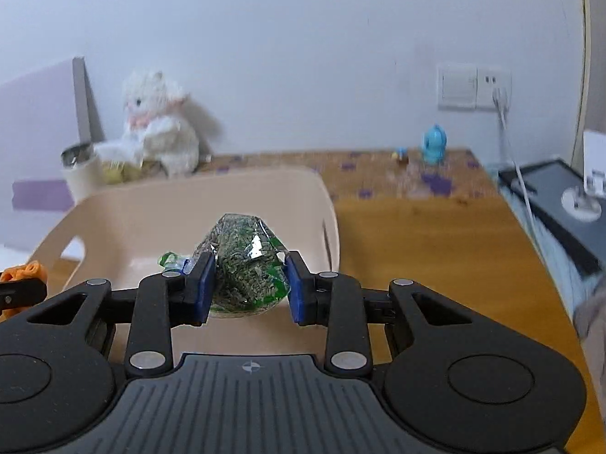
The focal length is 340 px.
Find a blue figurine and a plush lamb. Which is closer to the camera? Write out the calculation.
Blue figurine: at (434, 143), depth ~ 56.6 cm
Plush lamb: at (160, 134), depth ~ 62.8 cm
Compare the depths: 56.6 < 62.8
Answer: blue figurine
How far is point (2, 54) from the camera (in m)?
0.77
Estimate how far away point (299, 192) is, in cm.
38.5
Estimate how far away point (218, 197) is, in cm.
40.6
